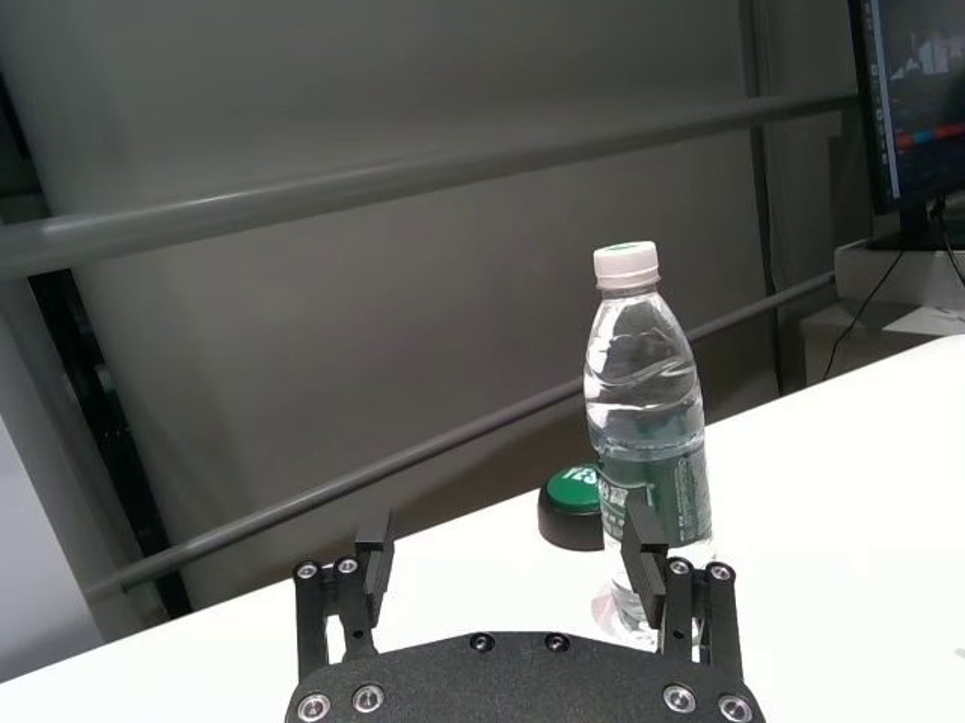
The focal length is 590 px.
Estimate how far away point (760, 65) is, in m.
1.27
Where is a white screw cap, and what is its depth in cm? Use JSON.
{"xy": [624, 264], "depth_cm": 29.1}
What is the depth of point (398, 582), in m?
0.45
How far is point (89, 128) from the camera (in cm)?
72.0
